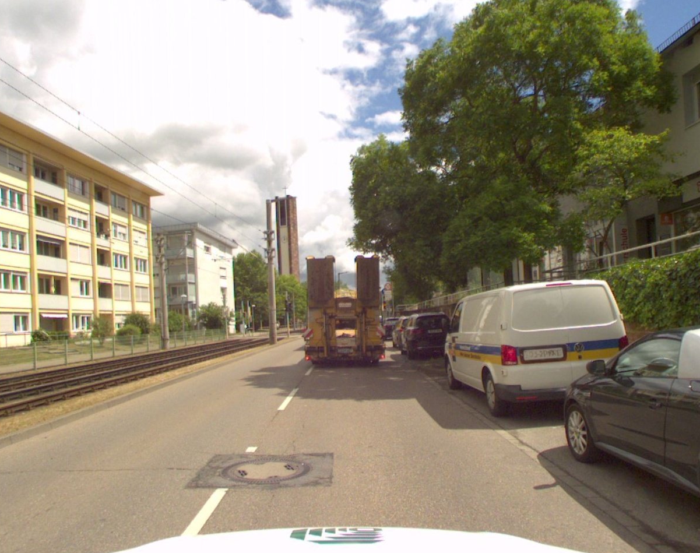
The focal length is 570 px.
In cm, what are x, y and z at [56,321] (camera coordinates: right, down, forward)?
(-2168, 328, 4046)

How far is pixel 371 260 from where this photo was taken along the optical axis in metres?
17.5

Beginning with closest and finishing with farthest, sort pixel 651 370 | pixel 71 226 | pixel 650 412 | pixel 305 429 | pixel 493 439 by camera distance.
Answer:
pixel 650 412
pixel 651 370
pixel 493 439
pixel 305 429
pixel 71 226

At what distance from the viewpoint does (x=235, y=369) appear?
59.9 feet

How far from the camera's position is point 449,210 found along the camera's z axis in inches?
568

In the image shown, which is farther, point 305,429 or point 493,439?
point 305,429

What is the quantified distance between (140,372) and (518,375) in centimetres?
1729

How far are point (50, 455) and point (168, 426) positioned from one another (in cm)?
204

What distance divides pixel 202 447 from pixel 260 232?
92.3 feet

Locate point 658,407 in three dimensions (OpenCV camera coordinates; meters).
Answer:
(2.28, 0.97, 4.25)

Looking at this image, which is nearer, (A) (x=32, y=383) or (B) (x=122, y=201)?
(A) (x=32, y=383)

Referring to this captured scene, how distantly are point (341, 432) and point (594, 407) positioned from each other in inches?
133

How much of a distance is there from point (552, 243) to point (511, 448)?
6325mm

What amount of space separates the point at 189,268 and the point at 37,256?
32.9 m

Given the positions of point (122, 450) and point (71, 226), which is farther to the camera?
point (71, 226)

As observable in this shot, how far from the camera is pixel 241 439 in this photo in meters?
7.07

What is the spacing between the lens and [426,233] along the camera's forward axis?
47.5 ft

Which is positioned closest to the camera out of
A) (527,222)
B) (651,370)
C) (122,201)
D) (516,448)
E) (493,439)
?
(651,370)

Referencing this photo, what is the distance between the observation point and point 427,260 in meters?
14.1

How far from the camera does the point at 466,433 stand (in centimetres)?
731

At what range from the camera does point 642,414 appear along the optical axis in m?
4.46

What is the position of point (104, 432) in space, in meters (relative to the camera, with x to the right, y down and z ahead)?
(-3.49, 2.17, 7.71)

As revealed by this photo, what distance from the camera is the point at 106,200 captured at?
47.4 metres
